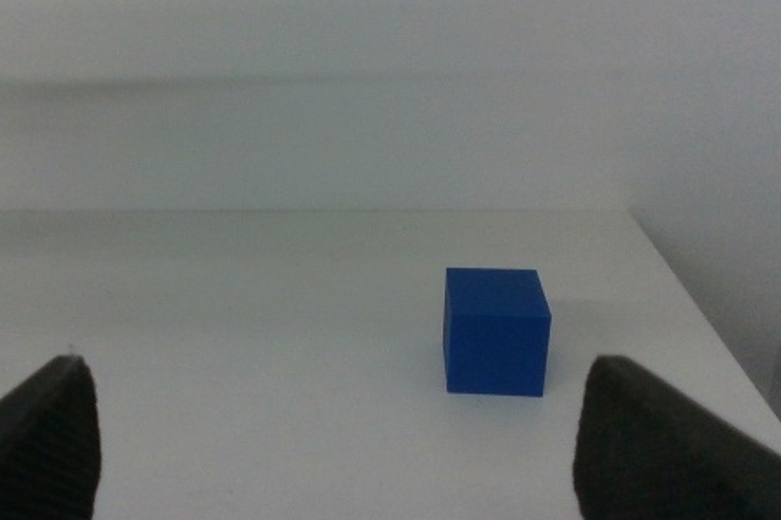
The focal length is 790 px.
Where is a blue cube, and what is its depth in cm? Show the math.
Pixel: (496, 309)
Edge pixels: (494, 392), (499, 270)
Apparent span = √((499 - 494)² + (392 - 270)²) = 122 px
Physical span ≈ 6.9 cm
Depth = focal length × physical span / apparent span = 790 × 6.9 / 122 = 44.7 cm
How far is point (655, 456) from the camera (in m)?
0.095
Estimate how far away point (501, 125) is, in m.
0.626
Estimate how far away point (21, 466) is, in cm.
9.1
